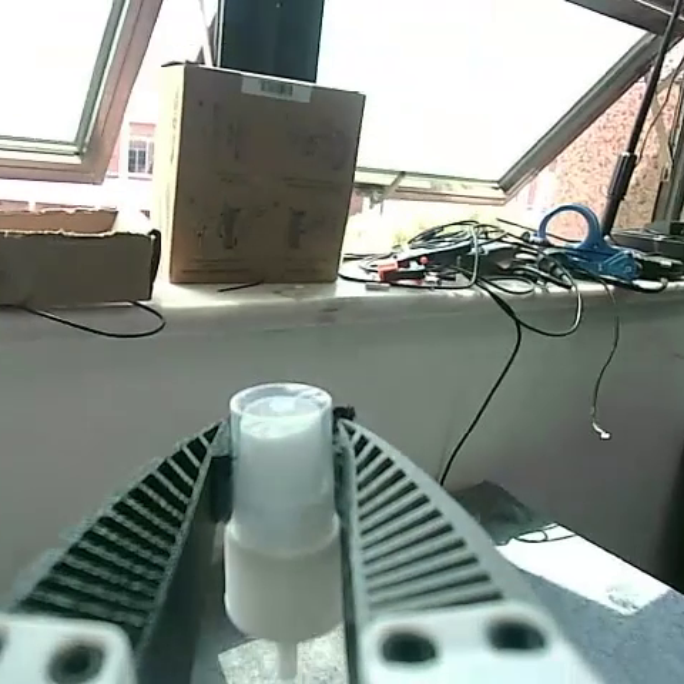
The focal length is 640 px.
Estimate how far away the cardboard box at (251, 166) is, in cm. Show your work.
Real size ≈ 17.3 cm
Edge pixels: (234, 281), (264, 79)
Size in pixels = √((264 − 234)² + (281 − 79)²) = 204 px
Depth = focal length × real size / size in pixels = 640 × 17.3 / 204 = 54.3 cm
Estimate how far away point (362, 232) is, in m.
1.17
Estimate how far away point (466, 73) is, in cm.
111.5
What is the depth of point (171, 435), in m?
0.56
